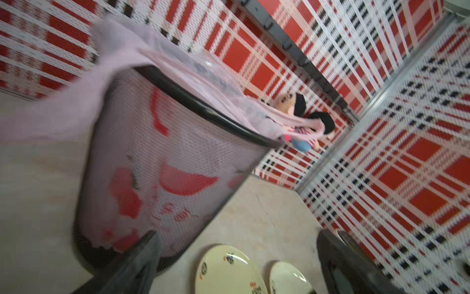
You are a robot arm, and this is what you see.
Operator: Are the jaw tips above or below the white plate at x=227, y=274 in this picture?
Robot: above
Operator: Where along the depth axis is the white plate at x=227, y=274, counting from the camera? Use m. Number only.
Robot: 0.316
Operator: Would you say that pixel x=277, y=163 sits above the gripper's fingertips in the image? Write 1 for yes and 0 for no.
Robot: 1
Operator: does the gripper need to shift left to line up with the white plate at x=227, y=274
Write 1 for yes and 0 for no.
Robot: 1
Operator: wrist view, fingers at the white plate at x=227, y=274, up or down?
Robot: down
